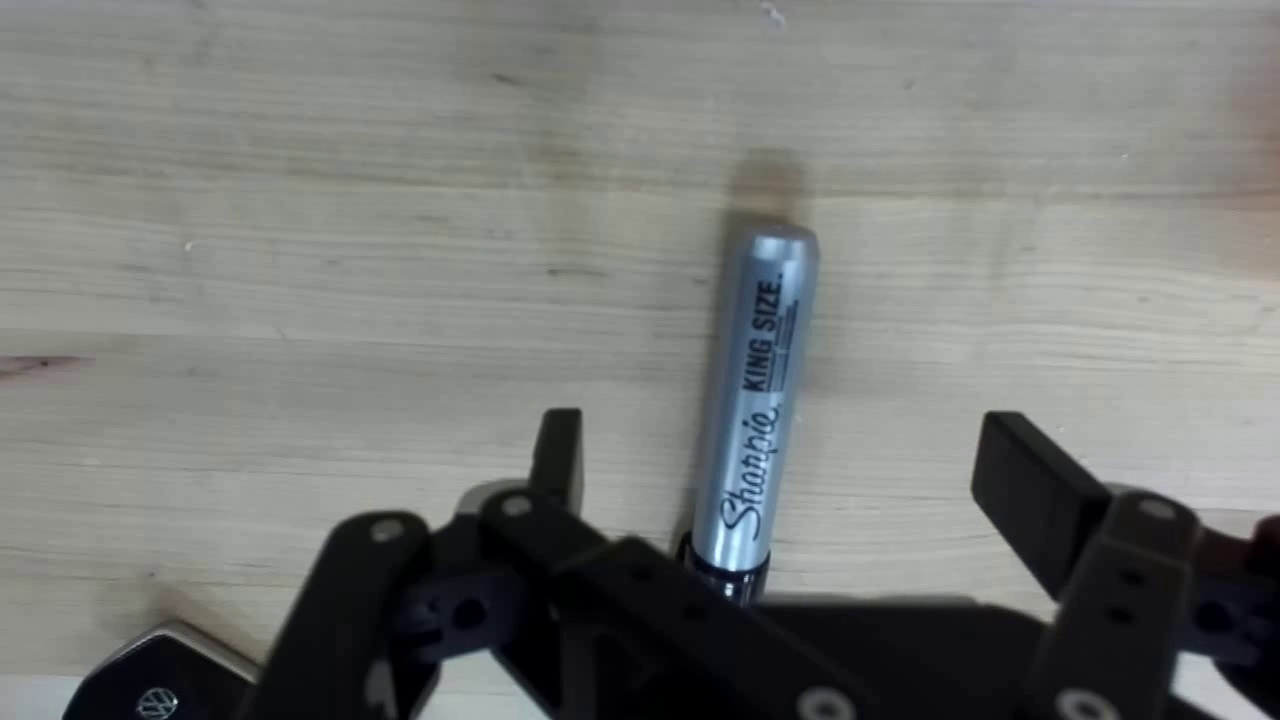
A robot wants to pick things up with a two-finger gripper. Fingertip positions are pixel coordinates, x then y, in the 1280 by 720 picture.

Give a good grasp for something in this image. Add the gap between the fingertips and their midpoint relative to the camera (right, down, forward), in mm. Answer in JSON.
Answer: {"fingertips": [[664, 401], [826, 414]], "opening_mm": 43, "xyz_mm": [27, 12, 193]}

